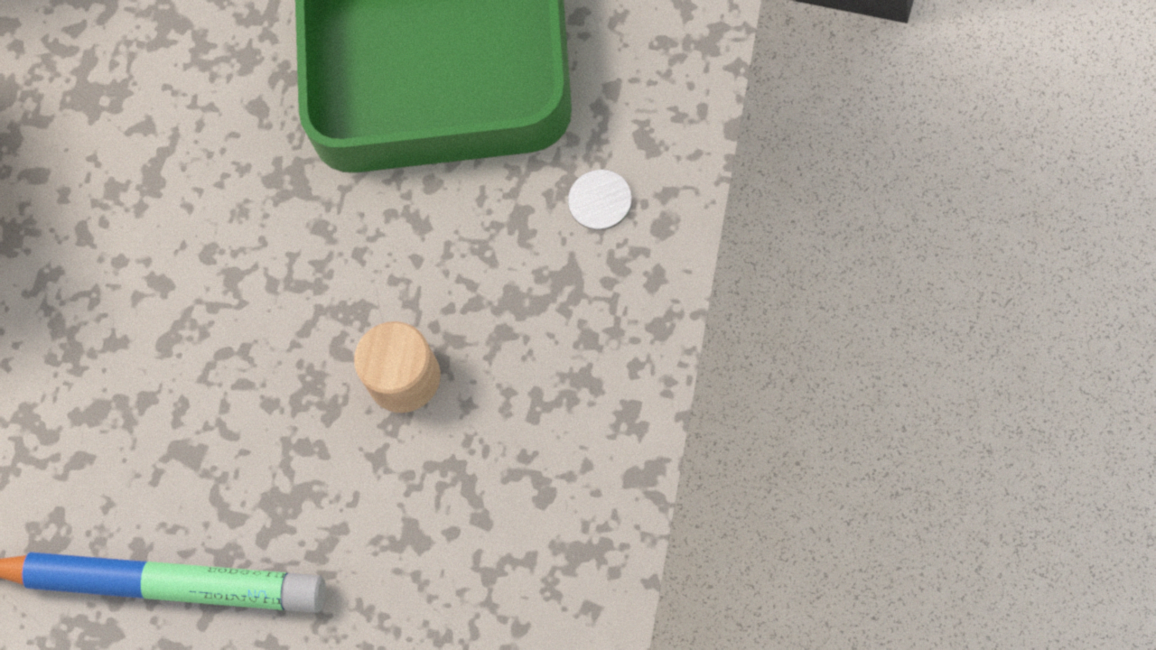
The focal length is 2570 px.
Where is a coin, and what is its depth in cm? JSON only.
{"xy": [600, 199], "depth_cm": 97.3}
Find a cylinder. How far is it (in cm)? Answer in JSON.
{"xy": [397, 366], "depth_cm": 93.6}
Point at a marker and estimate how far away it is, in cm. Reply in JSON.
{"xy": [166, 581], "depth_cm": 93.1}
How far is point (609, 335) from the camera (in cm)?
95.6
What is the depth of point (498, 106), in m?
0.99
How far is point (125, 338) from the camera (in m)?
0.98
